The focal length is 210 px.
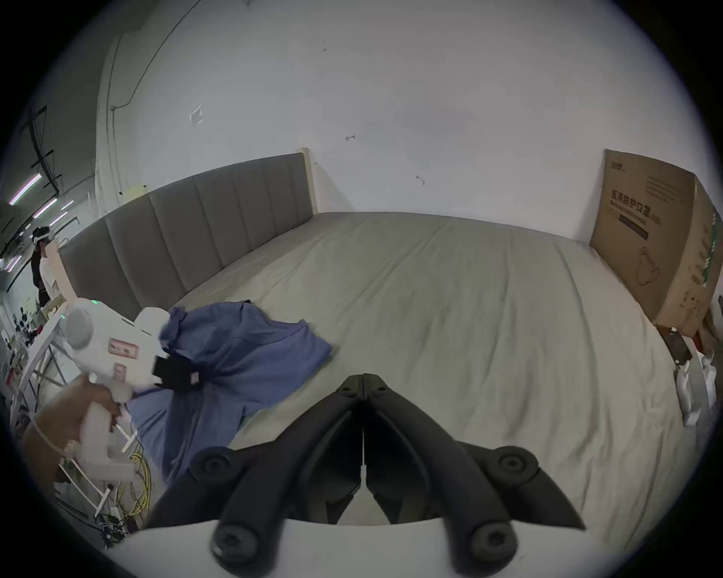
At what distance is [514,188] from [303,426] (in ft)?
3.519

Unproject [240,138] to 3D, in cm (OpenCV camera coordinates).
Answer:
(-81.8, -102.0, 105.2)

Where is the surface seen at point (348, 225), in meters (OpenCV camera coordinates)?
(-0.057, -0.273, 0.883)

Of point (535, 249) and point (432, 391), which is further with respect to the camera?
point (535, 249)

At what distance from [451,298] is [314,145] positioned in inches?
41.11

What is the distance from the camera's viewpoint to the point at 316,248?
695 mm

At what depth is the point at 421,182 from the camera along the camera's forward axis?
2.899 feet

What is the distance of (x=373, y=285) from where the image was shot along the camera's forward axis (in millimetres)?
483

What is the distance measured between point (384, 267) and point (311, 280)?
0.190 metres

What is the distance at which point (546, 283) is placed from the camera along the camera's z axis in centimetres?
41.9

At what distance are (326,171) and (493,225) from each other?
0.865 meters

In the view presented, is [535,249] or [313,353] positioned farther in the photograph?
[535,249]

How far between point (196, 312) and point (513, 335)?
0.694 metres

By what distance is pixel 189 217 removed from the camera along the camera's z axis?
0.519 meters

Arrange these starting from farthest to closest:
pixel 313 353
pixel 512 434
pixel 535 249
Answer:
pixel 535 249, pixel 313 353, pixel 512 434

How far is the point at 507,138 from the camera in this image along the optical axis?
0.609 meters

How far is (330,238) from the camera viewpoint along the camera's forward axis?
30.26 inches

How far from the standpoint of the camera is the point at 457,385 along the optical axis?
0.857 ft

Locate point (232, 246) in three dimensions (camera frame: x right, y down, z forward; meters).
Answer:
(-0.485, -0.161, 0.700)

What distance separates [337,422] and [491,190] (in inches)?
40.72

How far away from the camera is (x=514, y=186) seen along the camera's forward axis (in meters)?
0.712

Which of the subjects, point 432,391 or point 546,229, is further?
point 546,229

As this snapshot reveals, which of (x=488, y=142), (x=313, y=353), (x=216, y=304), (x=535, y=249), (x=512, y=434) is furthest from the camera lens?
(x=488, y=142)
